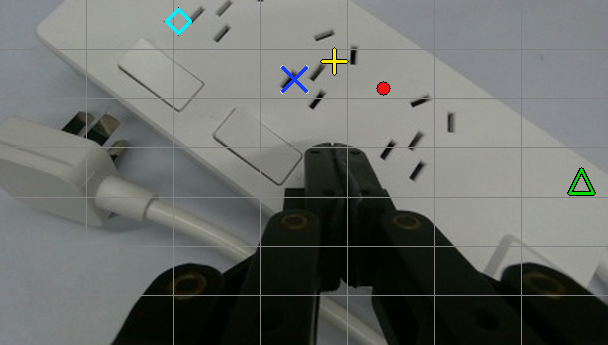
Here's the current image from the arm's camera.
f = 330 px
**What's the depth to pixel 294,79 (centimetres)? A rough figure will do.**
12 cm

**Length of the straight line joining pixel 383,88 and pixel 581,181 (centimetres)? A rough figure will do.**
8 cm

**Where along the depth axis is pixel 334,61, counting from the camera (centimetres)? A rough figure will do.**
12 cm

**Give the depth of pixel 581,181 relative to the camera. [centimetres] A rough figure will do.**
12 cm

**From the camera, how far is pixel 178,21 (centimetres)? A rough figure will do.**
12 cm

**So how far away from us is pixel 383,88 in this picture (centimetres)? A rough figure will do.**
12 cm

